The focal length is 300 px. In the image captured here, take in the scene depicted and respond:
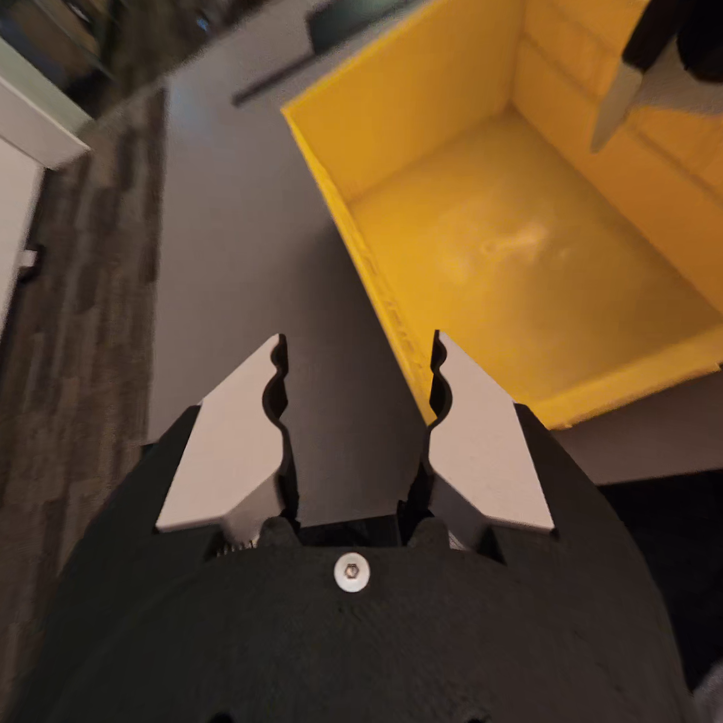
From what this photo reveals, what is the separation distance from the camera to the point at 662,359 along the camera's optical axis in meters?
0.16

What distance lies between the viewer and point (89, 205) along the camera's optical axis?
82.07 inches

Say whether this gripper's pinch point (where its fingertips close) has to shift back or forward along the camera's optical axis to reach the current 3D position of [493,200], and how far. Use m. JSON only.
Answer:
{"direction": "forward", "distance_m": 0.119}

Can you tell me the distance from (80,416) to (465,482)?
2.02 m

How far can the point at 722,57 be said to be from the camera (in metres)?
0.13

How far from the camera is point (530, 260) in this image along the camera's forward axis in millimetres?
247

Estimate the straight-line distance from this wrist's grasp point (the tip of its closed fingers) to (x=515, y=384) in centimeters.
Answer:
14.2

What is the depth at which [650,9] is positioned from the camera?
0.406ft

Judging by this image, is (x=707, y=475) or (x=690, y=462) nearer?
(x=690, y=462)

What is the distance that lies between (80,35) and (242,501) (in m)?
4.05

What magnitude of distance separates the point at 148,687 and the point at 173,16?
4121mm

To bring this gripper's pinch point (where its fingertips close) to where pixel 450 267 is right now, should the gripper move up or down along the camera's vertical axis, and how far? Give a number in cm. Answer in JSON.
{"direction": "up", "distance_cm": 6.9}

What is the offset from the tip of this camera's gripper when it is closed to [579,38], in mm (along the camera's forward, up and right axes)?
(50, 202, 146)

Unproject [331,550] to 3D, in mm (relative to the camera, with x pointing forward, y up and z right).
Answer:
(53, -33, -5)

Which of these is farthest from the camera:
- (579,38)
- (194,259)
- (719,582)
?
(194,259)

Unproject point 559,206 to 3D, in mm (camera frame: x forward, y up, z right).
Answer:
(251, 129, 164)

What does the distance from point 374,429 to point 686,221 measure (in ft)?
0.81

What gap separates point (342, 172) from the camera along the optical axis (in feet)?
0.95

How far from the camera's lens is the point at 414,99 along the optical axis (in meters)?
0.26

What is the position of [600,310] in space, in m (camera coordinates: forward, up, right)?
(0.222, 0.037, 0.175)

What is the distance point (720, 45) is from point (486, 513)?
0.698 ft

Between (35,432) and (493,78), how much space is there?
2323mm

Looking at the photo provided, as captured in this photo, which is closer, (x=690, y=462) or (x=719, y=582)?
(x=690, y=462)

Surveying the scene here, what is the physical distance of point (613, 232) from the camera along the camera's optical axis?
23.2 centimetres

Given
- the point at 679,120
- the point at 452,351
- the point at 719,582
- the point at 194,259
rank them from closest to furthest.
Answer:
the point at 452,351, the point at 679,120, the point at 719,582, the point at 194,259

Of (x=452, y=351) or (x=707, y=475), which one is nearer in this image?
(x=452, y=351)

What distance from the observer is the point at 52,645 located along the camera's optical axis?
4.6cm
